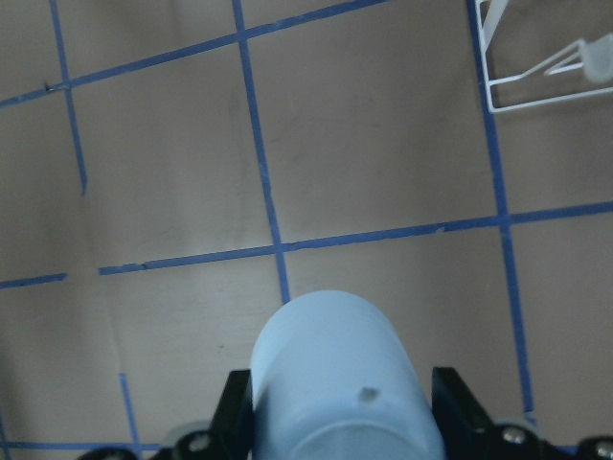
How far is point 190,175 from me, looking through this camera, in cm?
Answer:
~54.3 cm
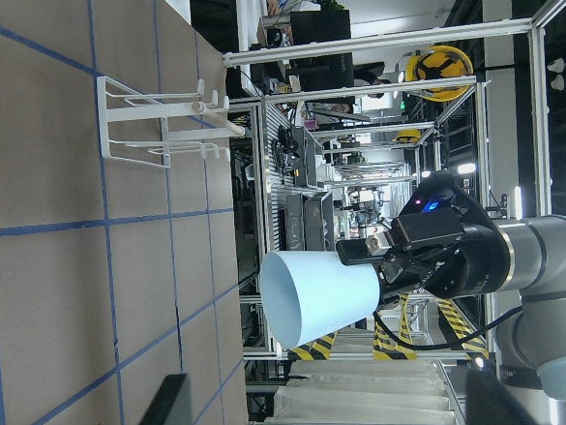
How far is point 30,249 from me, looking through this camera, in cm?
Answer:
~56.5 cm
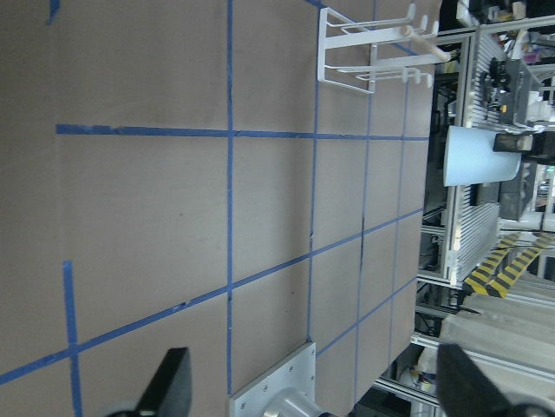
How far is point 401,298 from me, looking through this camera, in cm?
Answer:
~135.0 cm
